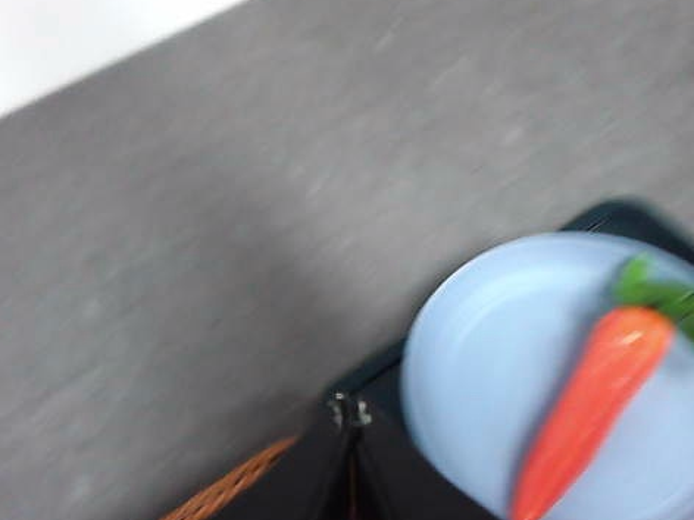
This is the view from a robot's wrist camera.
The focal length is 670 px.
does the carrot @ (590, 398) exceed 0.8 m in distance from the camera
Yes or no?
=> no
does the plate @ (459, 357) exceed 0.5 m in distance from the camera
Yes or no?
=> no
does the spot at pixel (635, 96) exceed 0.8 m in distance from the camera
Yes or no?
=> no
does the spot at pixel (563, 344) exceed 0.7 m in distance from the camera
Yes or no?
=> no
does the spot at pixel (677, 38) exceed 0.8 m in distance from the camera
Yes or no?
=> no
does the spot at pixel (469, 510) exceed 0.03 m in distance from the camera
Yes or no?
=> yes
